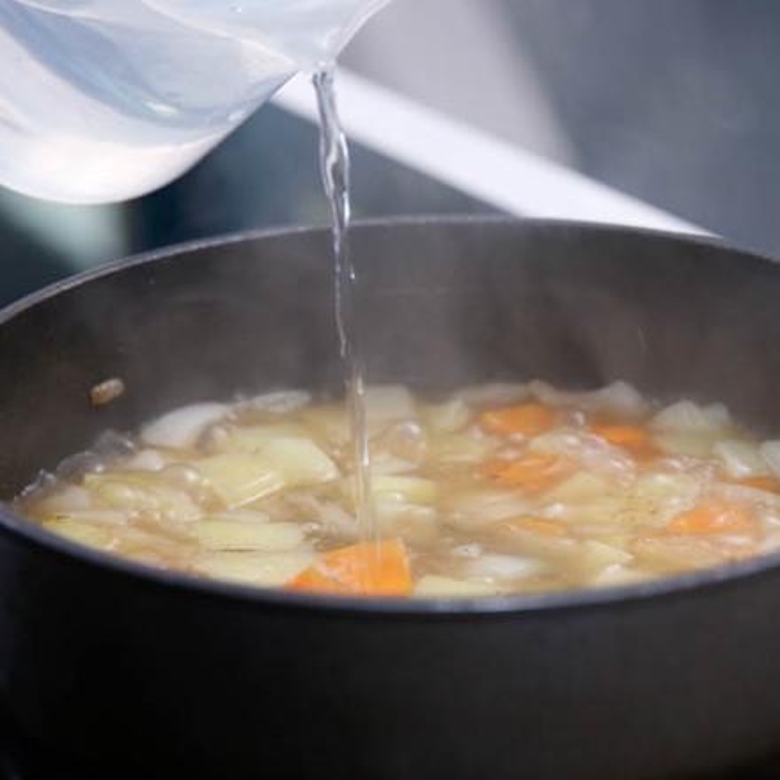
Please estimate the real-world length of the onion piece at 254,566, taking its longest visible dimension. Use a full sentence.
At its longest, the onion piece at 254,566 measures roughly 3.2 centimetres.
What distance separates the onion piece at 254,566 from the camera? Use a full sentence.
The distance between the lens and the onion piece at 254,566 is 60.4 centimetres.
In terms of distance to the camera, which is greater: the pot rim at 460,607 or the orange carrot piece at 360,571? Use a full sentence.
Of the pot rim at 460,607 and the orange carrot piece at 360,571, the more remote from the camera is the orange carrot piece.
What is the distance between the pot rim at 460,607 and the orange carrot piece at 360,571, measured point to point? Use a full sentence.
Going straight from the pot rim at 460,607 to the orange carrot piece at 360,571 covers 14.5 centimetres.
